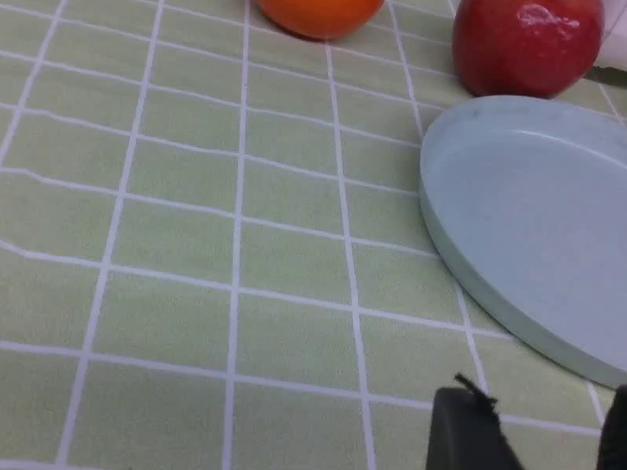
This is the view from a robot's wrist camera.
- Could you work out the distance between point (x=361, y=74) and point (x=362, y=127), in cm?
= 5.3
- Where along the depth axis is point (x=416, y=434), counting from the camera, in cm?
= 23.4
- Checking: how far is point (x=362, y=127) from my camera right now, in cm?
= 36.4
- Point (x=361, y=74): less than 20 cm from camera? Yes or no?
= No
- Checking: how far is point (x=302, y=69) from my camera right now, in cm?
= 38.7
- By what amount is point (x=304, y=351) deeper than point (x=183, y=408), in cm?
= 3.3
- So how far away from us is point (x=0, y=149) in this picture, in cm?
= 26.7
